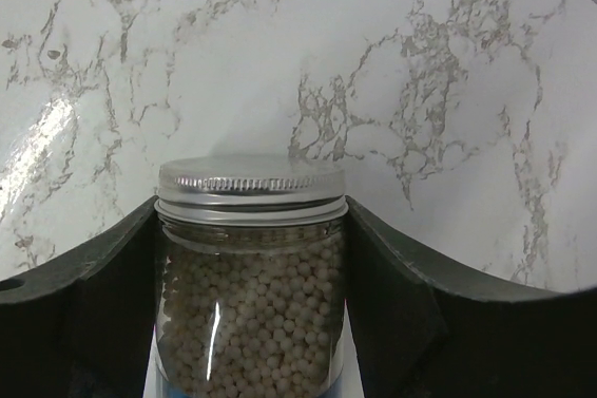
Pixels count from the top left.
Distance from the claw tips to the jar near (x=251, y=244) is estimated at 3.8 cm.
